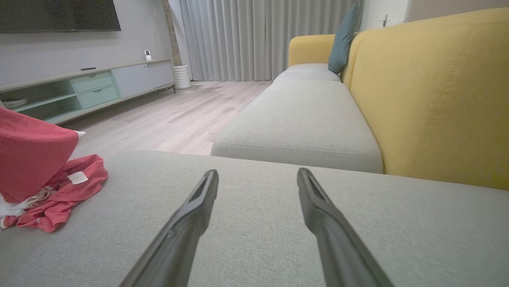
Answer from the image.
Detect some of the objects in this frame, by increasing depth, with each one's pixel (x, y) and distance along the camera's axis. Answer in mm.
- yellow gray sofa: [421, 232], 266 mm
- red cloth: [56, 210], 336 mm
- yellow gray sofa: [429, 99], 422 mm
- blue pillow: [338, 58], 1581 mm
- TV cabinet: [59, 99], 1680 mm
- white plant pot: [182, 80], 3330 mm
- gray curtain: [237, 40], 3543 mm

